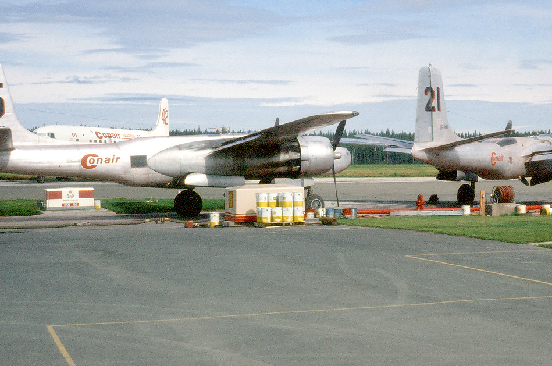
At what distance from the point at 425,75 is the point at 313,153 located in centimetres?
775

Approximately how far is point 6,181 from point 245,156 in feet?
143

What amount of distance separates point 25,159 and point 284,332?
1770 cm

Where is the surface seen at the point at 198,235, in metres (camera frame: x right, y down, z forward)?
(-2.25, 1.54, 19.14)

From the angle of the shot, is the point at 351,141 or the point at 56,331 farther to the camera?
the point at 351,141

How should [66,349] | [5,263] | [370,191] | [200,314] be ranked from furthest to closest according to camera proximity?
[370,191]
[5,263]
[200,314]
[66,349]

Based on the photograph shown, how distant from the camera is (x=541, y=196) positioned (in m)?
37.2

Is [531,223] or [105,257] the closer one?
[105,257]

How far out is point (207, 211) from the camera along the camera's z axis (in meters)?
28.9

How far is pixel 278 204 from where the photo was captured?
21835mm

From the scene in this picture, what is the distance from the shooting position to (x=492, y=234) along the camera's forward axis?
58.0ft

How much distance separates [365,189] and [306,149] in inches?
825

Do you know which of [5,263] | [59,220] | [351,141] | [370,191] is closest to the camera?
[5,263]

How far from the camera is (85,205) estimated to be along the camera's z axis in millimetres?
30382

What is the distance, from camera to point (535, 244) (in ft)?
52.4

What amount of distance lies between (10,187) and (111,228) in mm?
31212

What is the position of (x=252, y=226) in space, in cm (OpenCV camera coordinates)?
(-80, 146, 2225)

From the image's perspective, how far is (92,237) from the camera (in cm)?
1892

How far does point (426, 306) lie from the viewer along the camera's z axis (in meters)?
9.35

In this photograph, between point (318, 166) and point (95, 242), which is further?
point (318, 166)

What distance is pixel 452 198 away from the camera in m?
38.5

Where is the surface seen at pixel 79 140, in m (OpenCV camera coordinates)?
(-16.67, -3.62, 57.01)

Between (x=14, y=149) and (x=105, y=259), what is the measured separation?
10439mm
